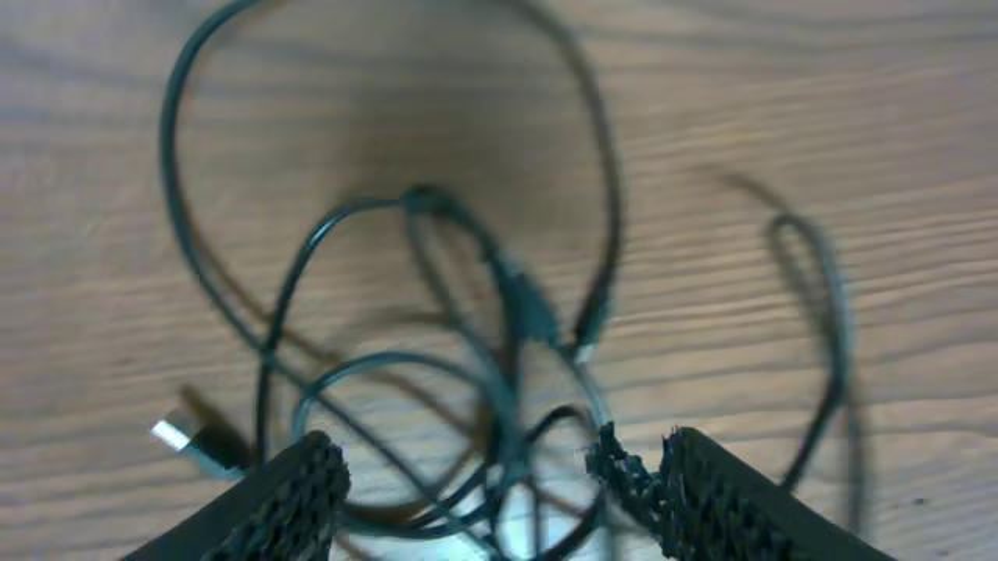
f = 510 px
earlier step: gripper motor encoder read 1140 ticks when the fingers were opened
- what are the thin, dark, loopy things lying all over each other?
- tangled cables
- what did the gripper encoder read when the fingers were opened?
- it read 1140 ticks.
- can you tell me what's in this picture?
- a tangle of thin dark cables lies on a wood-grain surface, with black textured gripper fingers poking in at the bottom.
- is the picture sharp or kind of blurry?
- fairly blurry and soft
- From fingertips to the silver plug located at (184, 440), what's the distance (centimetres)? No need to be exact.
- 15 cm
